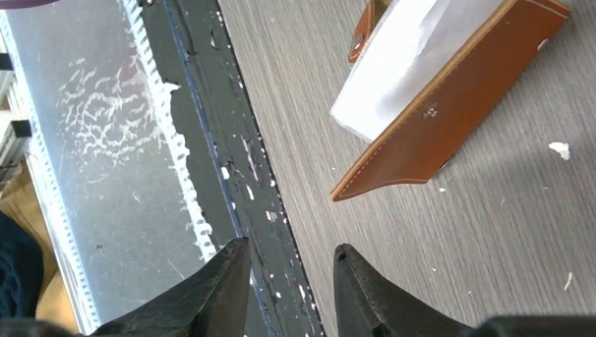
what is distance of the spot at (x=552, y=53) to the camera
197 millimeters.

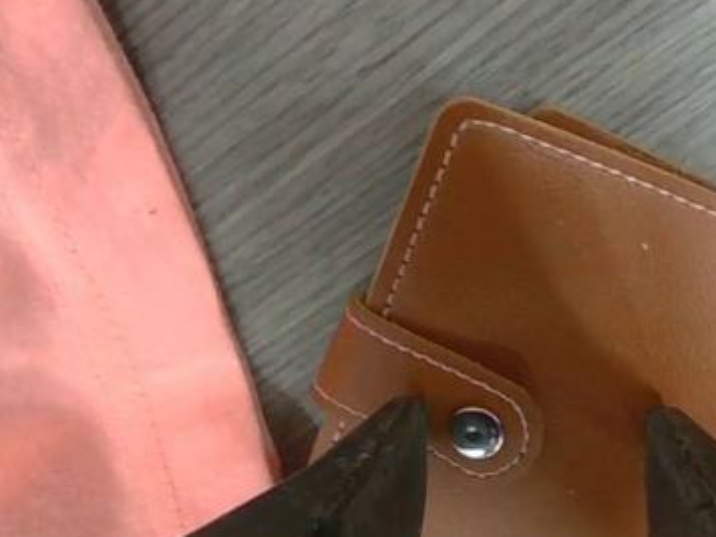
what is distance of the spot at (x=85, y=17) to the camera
145 millimeters.

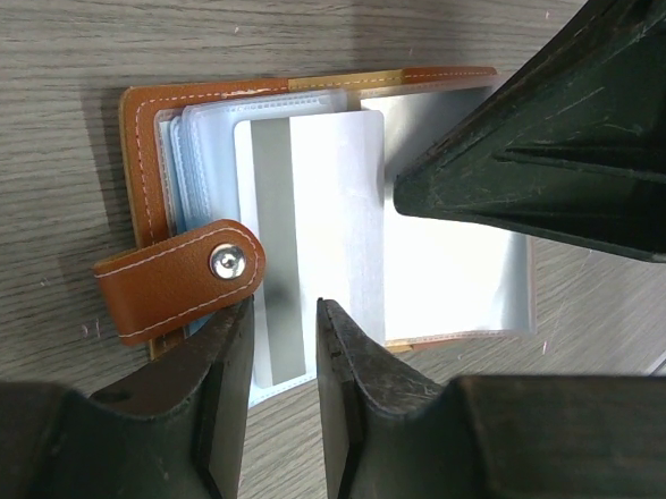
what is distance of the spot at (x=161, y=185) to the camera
121 millimeters.

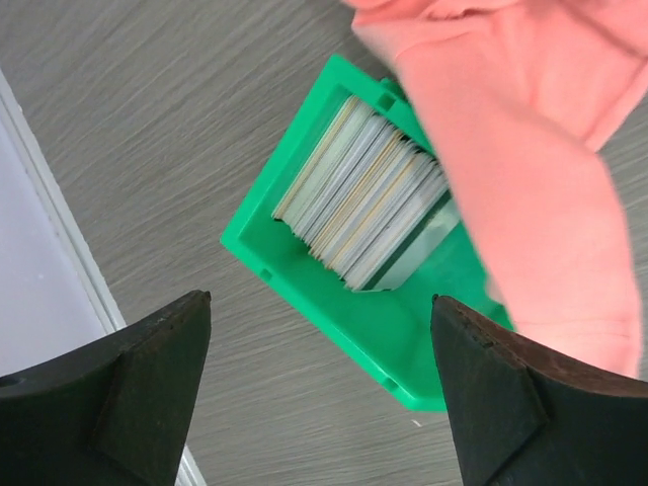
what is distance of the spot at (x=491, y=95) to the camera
184 millimeters.

